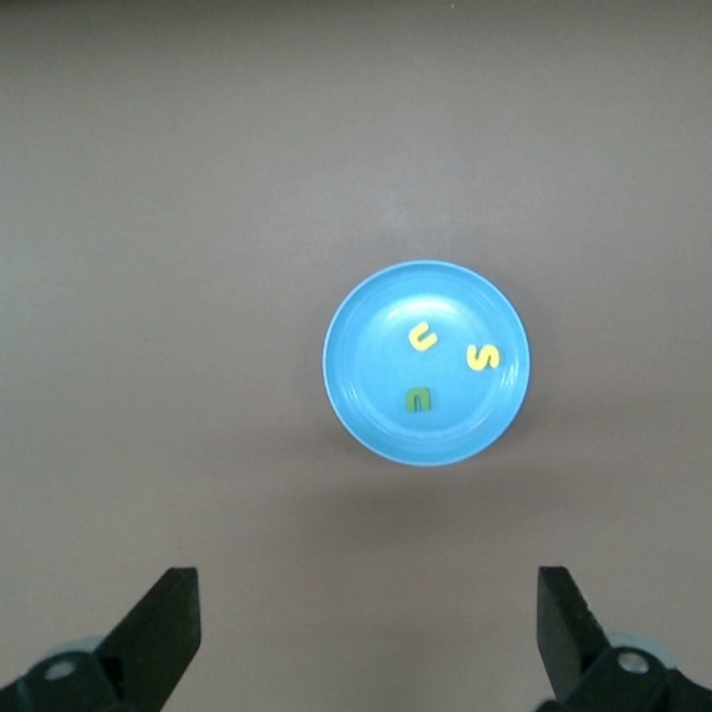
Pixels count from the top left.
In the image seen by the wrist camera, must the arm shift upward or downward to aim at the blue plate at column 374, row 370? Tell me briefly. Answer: I'd say up.
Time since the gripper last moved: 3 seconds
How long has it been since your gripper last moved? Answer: 3 seconds.
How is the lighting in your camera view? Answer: Somewhat dim, with soft shadows.
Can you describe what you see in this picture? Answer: A round blue plate holding two yellow letter-shaped pieces and one green one sits on a plain grey-brown surface, with my two dark gripper fingers at the bottom corners.
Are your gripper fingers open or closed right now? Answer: My gripper fingers are open, spread wide apart.
